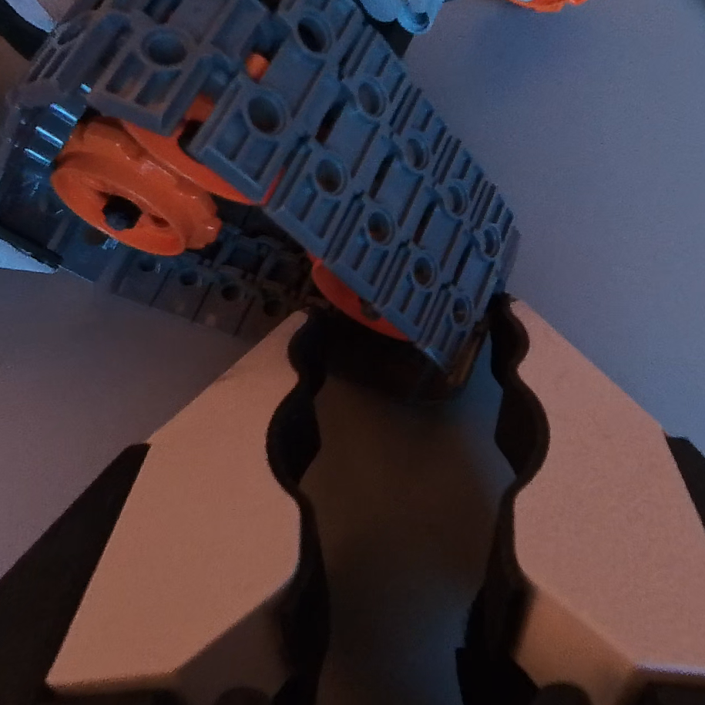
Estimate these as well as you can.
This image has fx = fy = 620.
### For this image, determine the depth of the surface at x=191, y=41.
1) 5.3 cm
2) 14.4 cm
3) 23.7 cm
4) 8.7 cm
4

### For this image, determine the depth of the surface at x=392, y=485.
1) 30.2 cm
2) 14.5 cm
2

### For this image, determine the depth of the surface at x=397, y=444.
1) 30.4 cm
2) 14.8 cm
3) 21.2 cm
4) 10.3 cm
2

